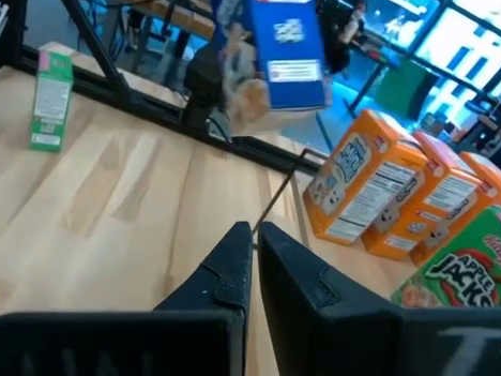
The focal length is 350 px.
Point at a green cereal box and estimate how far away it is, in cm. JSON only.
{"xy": [55, 65], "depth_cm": 45.6}
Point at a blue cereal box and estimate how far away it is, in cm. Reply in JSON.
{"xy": [267, 33], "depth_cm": 20.8}
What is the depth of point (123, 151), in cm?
58.5
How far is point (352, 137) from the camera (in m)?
0.350
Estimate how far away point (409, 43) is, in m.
4.283
